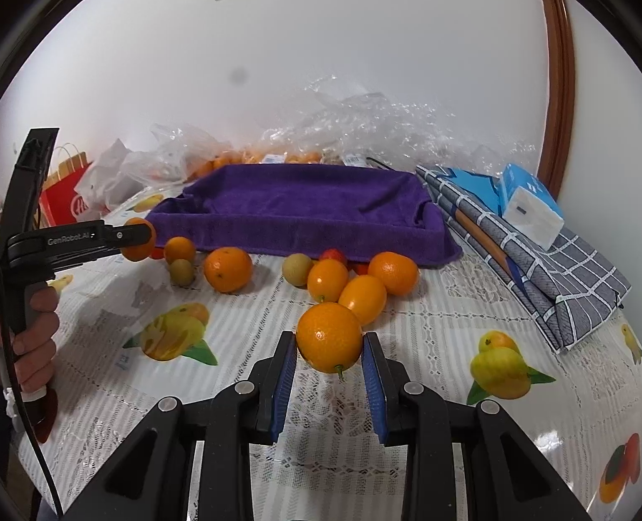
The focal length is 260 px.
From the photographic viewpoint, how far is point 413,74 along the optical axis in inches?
16.34

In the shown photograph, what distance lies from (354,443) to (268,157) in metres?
0.49

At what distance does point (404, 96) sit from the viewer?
44.9cm

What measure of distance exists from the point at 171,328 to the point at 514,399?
251 millimetres

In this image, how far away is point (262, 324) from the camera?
17.8 centimetres

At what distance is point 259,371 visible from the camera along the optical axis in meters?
0.09

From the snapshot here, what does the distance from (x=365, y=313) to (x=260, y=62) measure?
0.58m

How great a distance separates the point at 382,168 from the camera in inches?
16.60

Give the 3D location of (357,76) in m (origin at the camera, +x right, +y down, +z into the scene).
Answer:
(0.073, -0.394, 0.442)

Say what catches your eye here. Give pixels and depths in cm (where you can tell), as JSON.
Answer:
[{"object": "mandarin", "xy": [227, 269], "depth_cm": 19.3}, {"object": "blue-white box", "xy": [529, 207], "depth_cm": 24.2}, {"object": "small red fruit", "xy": [333, 254], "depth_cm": 21.5}, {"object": "smooth kumquat", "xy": [329, 337], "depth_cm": 10.4}, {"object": "grey checked cloth", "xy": [566, 274]}]

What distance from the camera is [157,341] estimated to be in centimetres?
15.7

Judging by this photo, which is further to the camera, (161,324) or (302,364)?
(161,324)

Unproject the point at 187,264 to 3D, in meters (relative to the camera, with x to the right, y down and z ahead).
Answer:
(-0.121, 0.002, 0.212)

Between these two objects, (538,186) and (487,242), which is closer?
(487,242)

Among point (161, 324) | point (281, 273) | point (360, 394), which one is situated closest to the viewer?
point (360, 394)

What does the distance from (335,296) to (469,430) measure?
0.13 meters

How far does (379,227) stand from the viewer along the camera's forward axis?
0.726ft

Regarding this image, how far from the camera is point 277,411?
7.1 centimetres
